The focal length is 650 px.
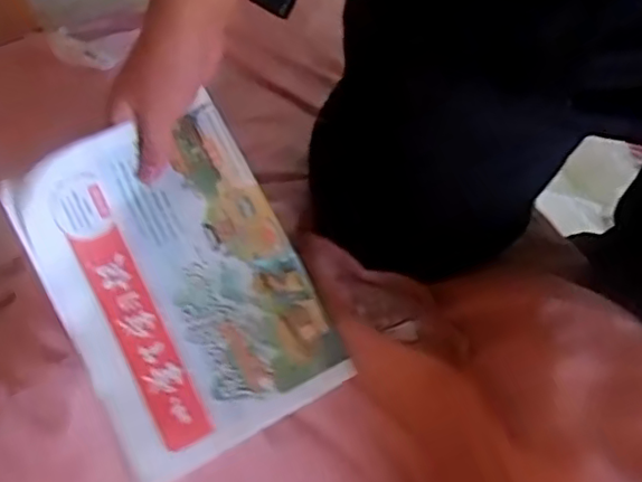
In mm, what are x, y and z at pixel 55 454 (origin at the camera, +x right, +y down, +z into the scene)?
(-205, 164, 493)

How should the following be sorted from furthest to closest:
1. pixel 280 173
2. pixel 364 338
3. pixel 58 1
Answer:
pixel 58 1, pixel 280 173, pixel 364 338

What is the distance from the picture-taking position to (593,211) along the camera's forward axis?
1276mm

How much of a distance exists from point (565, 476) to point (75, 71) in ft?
1.997

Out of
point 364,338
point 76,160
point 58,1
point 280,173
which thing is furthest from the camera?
point 58,1

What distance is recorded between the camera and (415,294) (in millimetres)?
593

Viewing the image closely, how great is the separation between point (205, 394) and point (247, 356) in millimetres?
45

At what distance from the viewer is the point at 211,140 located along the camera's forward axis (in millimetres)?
523

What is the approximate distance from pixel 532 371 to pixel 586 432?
5.4 centimetres

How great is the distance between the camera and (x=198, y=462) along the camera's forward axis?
50.6 cm

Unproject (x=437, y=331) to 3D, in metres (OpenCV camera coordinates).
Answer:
(0.096, 0.075, 0.556)

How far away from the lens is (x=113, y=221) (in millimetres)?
519

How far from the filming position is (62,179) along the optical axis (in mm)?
489

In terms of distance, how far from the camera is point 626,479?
45.4 centimetres

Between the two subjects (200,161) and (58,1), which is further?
(58,1)

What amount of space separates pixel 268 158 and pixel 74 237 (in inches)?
10.39

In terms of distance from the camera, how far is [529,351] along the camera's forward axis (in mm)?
523

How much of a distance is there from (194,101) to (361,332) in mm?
235

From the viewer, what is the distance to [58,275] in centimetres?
50.7

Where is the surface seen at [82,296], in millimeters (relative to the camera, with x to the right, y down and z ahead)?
(-194, 46, 514)

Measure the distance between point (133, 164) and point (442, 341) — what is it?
29.3cm

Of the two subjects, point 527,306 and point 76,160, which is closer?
point 76,160

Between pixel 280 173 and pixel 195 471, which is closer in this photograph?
pixel 195 471
